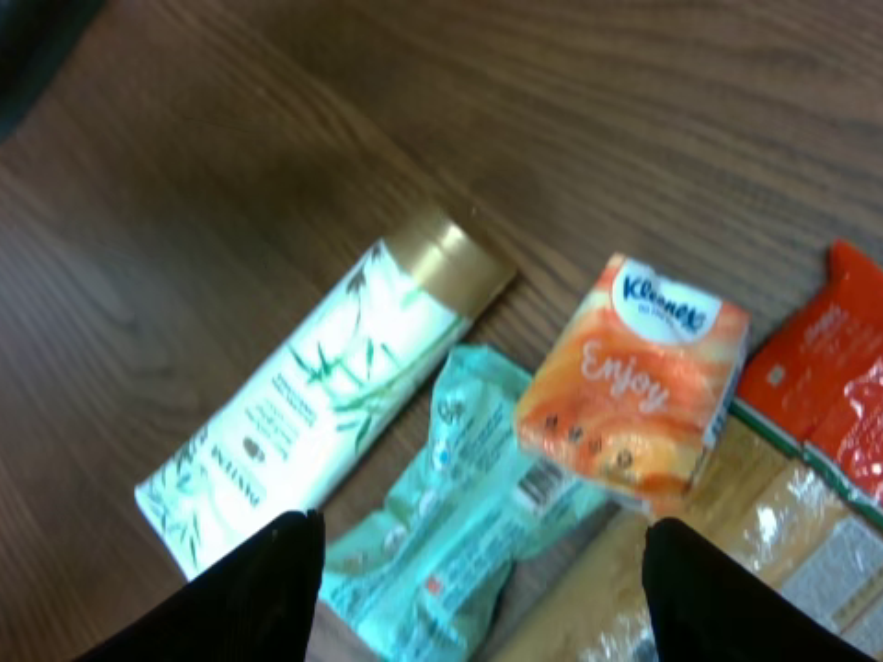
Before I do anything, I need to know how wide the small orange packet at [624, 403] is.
It measures about 5.8 cm.
